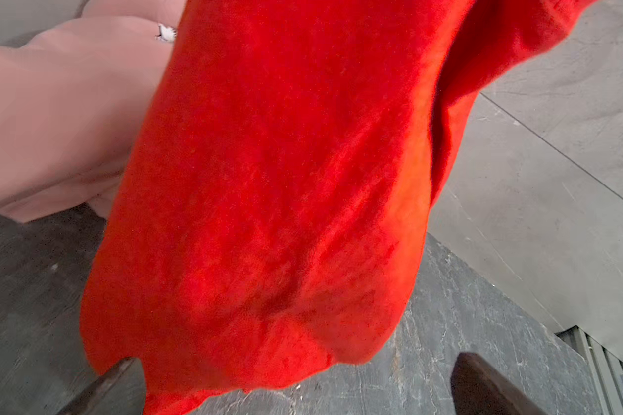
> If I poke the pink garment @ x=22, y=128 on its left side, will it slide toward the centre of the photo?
yes
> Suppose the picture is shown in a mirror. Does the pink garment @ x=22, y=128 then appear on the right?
yes
